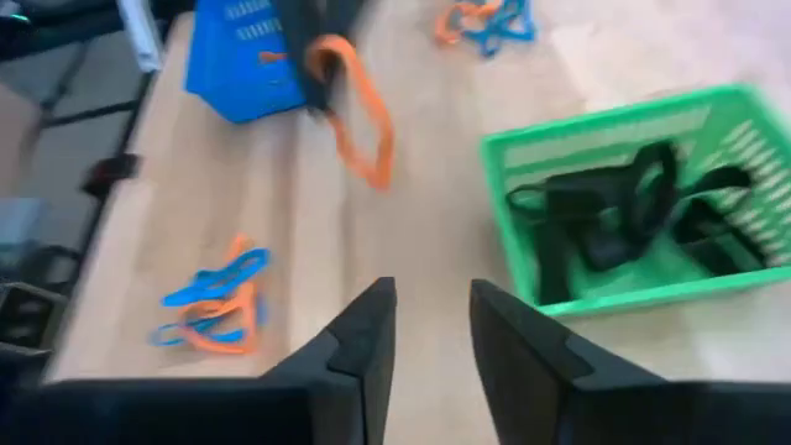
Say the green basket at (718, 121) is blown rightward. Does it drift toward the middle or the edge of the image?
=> The edge
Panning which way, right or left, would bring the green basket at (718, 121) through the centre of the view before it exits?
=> Right
